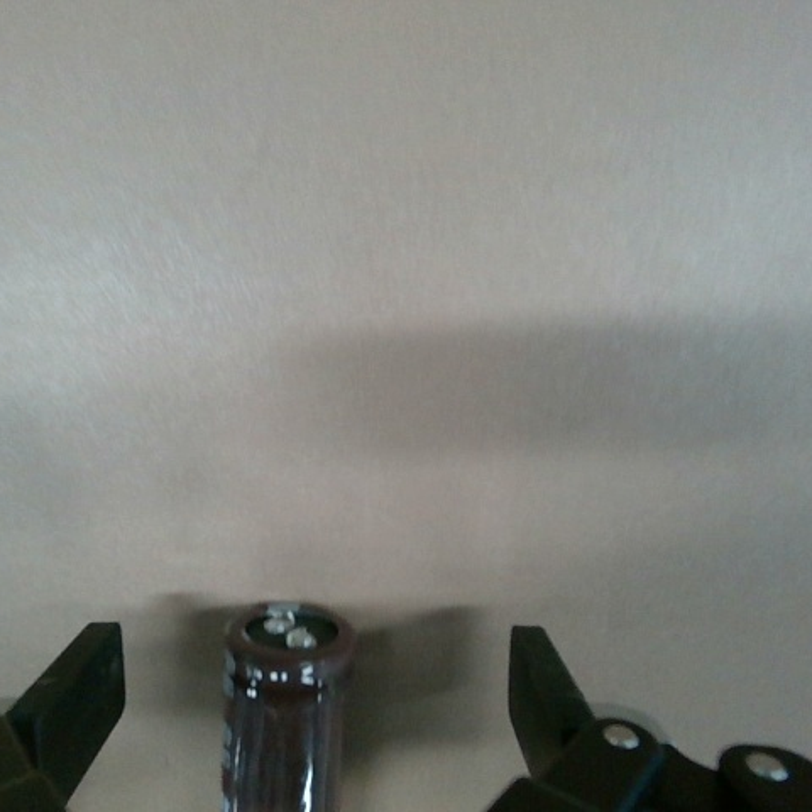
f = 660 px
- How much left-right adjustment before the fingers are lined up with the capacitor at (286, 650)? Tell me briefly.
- About 0.5cm left.
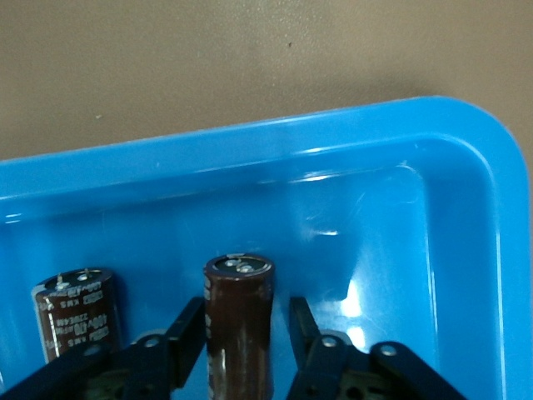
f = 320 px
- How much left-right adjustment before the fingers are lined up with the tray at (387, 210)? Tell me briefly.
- About 6.4cm right.
